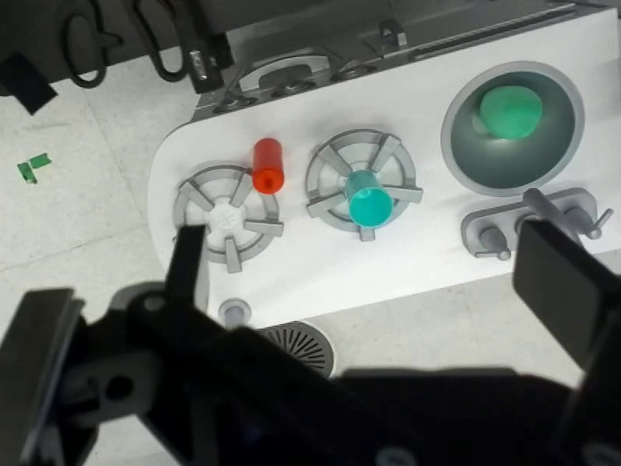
- From the camera's view, does putting your hand on the left side of the red bottle at (268, 162) and pushing move the red bottle at (268, 162) toward the teal cup?
- yes
- Explaining to a person looking back at the camera: is the red bottle at (268, 162) on their left or right relative to the teal cup?
- right
- If the robot kept only the left half of the image, would the part of the sink at (577, 131) still be visible?
- no
- I want a half-size crop that excludes the part of the sink at (577, 131). Which half do I discard, right or left?
- right
